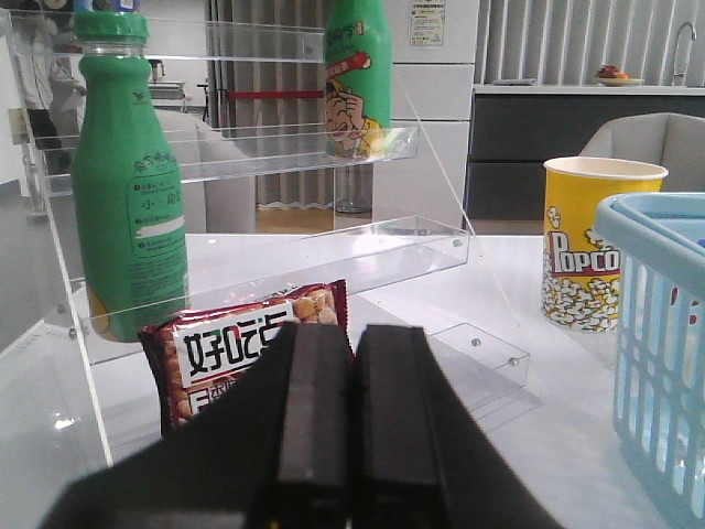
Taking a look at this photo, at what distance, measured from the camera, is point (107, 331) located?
13.71 inches

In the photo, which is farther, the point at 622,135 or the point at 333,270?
the point at 622,135

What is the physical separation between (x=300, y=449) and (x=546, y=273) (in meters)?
0.590

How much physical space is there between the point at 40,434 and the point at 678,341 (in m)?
0.455

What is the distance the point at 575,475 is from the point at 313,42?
43.1 centimetres

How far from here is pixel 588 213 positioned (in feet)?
1.819

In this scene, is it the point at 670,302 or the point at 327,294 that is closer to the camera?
the point at 670,302

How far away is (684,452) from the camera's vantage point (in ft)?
1.061

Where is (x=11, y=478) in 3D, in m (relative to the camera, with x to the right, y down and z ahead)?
(-0.237, 0.166, 0.377)

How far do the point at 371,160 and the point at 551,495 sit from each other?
1.037ft

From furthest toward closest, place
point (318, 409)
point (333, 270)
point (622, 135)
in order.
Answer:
1. point (622, 135)
2. point (333, 270)
3. point (318, 409)

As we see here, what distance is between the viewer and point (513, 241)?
0.914m

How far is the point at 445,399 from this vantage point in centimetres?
8.5

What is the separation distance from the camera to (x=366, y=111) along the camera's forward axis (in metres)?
0.510

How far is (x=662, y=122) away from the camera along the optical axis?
1578 millimetres

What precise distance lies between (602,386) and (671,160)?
4.223ft

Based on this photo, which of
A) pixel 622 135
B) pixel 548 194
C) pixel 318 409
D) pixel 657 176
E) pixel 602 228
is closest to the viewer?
pixel 318 409

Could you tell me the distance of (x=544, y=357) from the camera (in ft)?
1.794

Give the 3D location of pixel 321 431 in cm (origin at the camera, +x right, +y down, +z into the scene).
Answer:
(-0.5, 2.7, 7.7)

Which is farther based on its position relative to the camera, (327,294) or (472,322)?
(472,322)

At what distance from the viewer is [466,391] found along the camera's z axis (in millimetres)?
487

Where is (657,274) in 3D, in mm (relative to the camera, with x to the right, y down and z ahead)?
(183, 21, 329)

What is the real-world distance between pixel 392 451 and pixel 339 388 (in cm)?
1.9
